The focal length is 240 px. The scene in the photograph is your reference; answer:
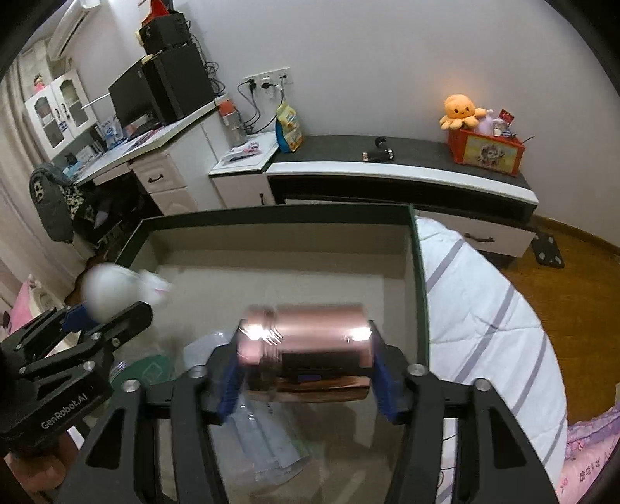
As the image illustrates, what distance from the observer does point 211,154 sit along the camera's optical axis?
3.291ft

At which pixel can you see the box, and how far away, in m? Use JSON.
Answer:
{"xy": [420, 279], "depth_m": 0.126}

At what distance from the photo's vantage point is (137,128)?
1.18 metres

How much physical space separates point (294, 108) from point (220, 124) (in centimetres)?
38.1

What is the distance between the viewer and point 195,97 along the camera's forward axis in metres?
0.84

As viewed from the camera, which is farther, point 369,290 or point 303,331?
point 369,290

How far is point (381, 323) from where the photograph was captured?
0.545 ft

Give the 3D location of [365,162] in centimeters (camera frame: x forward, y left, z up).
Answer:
(85.4, -23.4, 40.4)

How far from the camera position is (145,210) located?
156.7cm

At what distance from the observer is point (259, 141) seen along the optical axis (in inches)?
41.90

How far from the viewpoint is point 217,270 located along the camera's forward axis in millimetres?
227

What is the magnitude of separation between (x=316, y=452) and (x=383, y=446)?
0.142 ft

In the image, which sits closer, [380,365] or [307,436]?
[380,365]

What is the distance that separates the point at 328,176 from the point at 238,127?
603 millimetres

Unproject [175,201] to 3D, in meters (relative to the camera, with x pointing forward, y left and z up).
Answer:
(0.993, 0.620, 0.308)

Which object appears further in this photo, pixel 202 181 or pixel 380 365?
pixel 202 181

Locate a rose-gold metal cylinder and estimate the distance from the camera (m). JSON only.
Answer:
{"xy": [305, 341], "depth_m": 0.082}

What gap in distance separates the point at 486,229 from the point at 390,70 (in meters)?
0.79

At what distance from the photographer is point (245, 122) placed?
1.11 m
